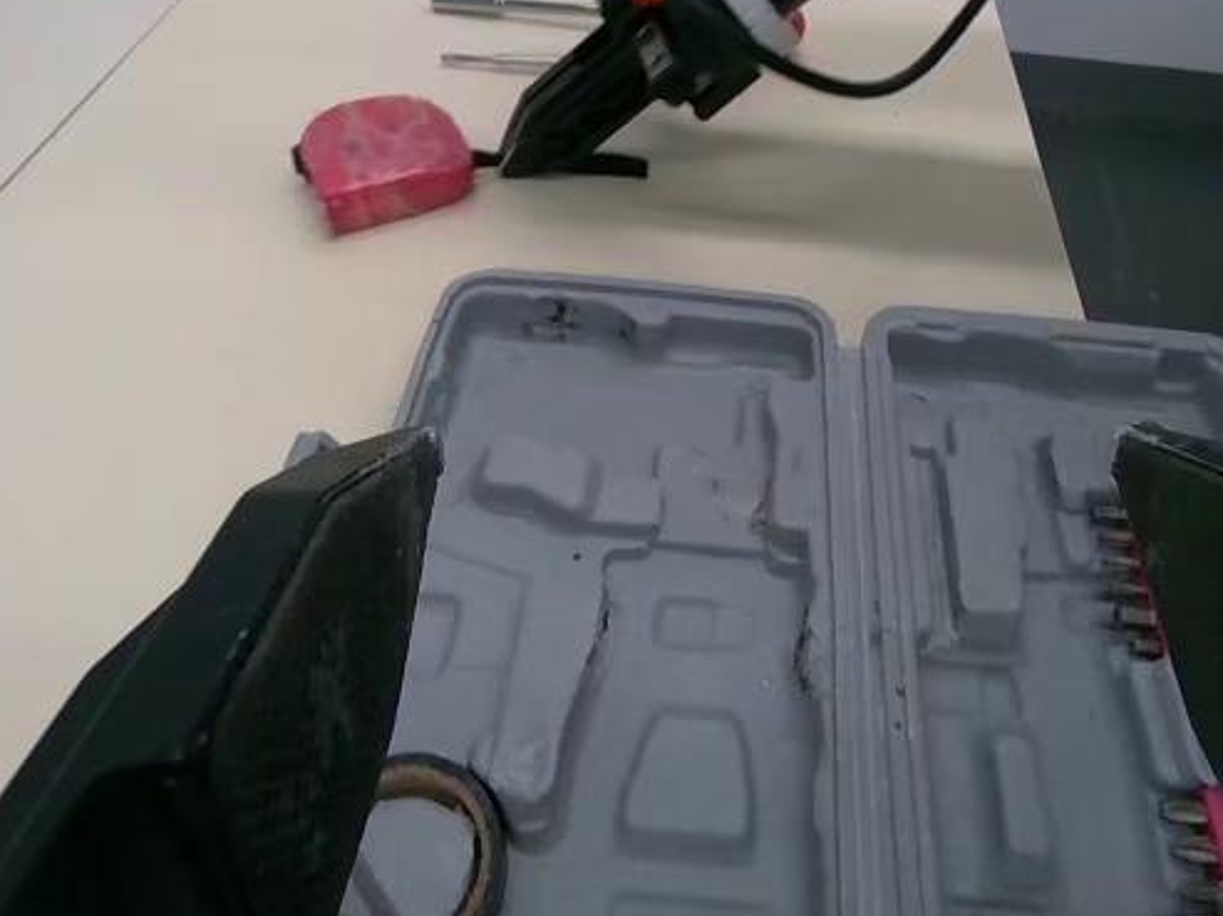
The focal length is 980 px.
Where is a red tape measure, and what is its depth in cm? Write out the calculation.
Position in the image: (388, 167)
Edges: (307, 184), (463, 132)
Apparent span = √((463 - 307)² + (184 - 132)²) = 164 px
Actual span ≈ 5.7 cm
Depth = focal length · actual span / apparent span = 980 · 5.7 / 164 = 34.1 cm
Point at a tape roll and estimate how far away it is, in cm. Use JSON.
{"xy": [422, 842], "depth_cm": 19.9}
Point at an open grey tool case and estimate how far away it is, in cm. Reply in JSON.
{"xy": [842, 515], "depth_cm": 24.8}
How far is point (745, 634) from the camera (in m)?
0.242
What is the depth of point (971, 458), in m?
0.266
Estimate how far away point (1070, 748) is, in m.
0.225
